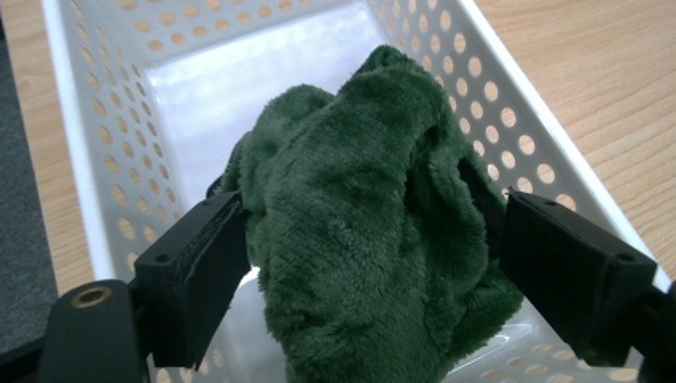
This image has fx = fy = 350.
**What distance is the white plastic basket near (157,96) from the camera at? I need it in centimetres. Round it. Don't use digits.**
twenty-one centimetres

